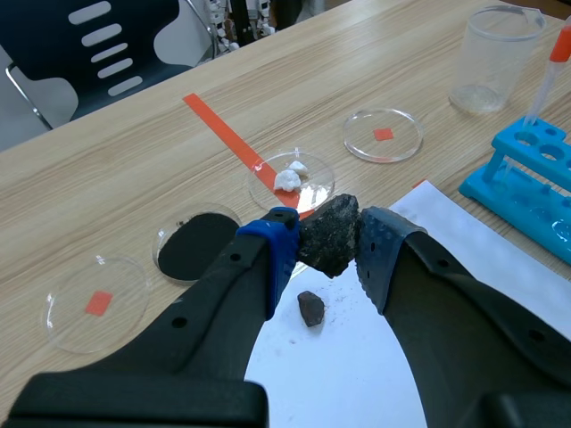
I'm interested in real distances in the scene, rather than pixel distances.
Measured point to point, point [133, 285] and point [228, 130] are 0.22 metres apart.
Measured point to point, point [3, 291] and point [274, 139] are 0.31 metres apart.
Measured point to point, point [367, 333] and point [516, 41] are 0.32 metres apart.
In camera coordinates, point [133, 285] has a depth of 0.31 metres.
In the comparison between point [508, 356] and point [3, 291], the closer to the camera is point [508, 356].
Relative to the camera, point [228, 130] sits at a depth of 0.44 metres.
Looking through the camera, point [274, 139] is about 0.42 metres away.
The camera is separated from point [516, 41] by 0.35 metres.
